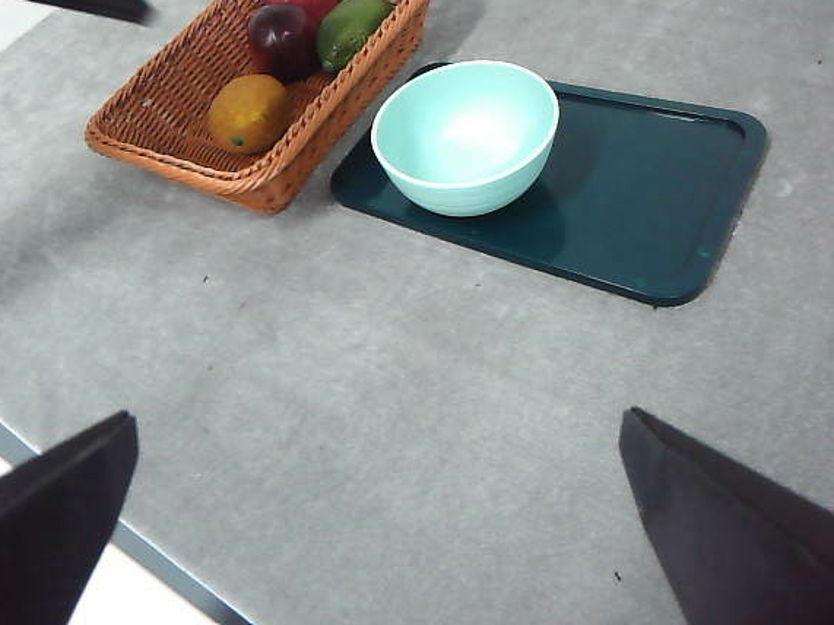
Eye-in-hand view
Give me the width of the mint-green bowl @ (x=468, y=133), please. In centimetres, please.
Something like 11.8 centimetres.
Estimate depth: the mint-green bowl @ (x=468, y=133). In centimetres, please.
Close to 47.2 centimetres.
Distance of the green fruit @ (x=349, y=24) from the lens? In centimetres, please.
Roughly 52.3 centimetres from the viewpoint.
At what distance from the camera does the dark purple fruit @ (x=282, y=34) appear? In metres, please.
Roughly 0.531 metres.
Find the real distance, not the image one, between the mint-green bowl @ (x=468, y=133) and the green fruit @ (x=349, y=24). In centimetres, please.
Around 14.0 centimetres.
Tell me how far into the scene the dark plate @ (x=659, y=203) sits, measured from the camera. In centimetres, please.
The camera is 41.4 centimetres from the dark plate @ (x=659, y=203).
